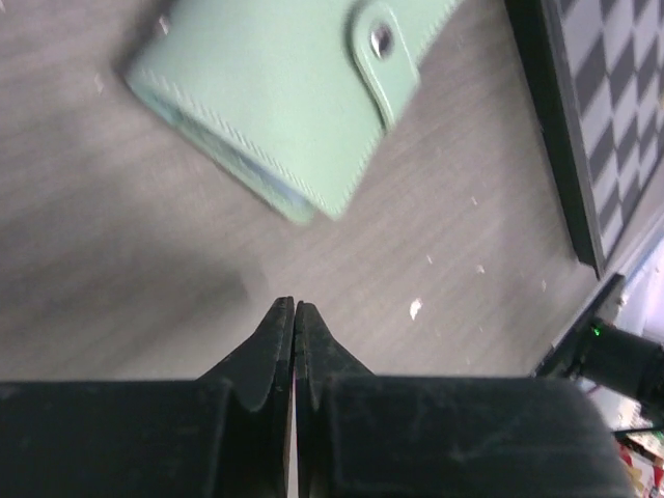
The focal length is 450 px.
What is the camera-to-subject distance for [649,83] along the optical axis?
0.337 metres

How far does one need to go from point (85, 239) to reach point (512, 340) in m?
0.332

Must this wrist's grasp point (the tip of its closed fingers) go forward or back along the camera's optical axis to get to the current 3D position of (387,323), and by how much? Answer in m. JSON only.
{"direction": "forward", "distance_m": 0.080}

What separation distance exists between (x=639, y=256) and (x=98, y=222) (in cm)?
65.9

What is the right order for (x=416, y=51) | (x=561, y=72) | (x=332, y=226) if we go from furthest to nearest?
(x=561, y=72)
(x=332, y=226)
(x=416, y=51)

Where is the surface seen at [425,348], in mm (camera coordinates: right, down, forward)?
(54, 58, 265)

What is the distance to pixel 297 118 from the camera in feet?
0.407

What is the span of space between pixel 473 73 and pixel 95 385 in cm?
22.2

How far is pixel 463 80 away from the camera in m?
0.211

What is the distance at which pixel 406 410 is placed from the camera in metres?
0.033

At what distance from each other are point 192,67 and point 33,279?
0.066 metres

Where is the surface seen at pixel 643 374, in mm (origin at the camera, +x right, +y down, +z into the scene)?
(288, 116, 434)

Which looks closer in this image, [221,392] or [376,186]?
[221,392]

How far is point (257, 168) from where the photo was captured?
0.135 m

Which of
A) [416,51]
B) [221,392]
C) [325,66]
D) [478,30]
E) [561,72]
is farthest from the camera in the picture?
[561,72]

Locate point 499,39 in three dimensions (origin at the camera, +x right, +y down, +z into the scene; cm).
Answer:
(8.1, -10.1, 22.2)

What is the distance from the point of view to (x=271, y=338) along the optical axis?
101 mm

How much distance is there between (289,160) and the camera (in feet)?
0.417

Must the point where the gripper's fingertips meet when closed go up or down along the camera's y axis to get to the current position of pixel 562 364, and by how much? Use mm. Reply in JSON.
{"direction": "down", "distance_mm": 95}

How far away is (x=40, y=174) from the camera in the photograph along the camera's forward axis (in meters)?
0.102

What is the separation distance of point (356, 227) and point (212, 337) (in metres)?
0.074

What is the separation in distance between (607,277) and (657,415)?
14.9 centimetres

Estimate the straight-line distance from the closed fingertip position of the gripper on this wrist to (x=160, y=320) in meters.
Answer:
0.042

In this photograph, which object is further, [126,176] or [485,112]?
[485,112]

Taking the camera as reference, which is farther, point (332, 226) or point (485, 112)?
point (485, 112)

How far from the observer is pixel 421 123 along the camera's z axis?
0.652 feet

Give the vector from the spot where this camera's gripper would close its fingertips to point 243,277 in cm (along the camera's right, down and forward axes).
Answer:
(-1.7, -0.9, 0.6)
